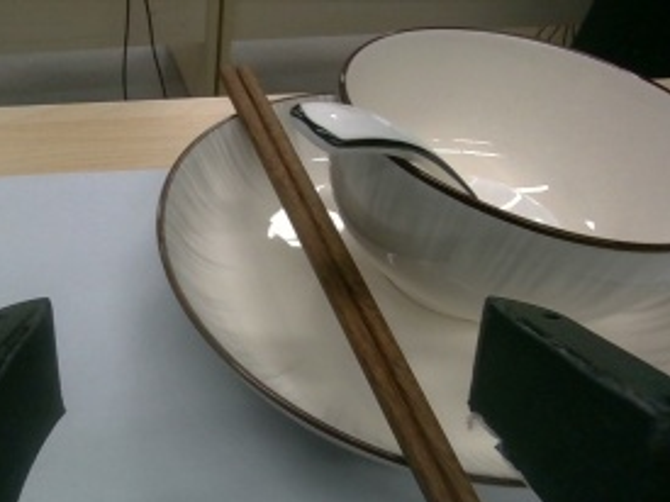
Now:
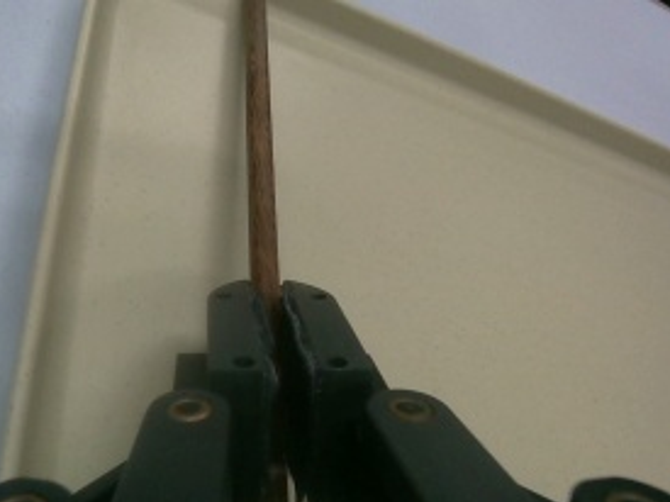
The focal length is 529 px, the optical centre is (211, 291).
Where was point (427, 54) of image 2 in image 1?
out of view
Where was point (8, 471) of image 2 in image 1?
out of view
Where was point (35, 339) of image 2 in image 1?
out of view
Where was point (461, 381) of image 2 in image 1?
out of view
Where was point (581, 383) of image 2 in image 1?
out of view
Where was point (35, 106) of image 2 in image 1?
out of view
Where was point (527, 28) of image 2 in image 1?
out of view
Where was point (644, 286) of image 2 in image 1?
out of view
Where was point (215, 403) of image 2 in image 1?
on the gripper
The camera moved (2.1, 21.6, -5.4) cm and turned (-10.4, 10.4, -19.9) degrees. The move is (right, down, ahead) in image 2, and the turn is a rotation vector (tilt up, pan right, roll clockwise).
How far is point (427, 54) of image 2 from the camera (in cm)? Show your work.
Same point in image 1: out of view, so can't triangulate
Depth ≈ 20.6 cm
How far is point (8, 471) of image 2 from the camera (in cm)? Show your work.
Same point in image 1: out of view, so can't triangulate
Depth ≈ 8.6 cm
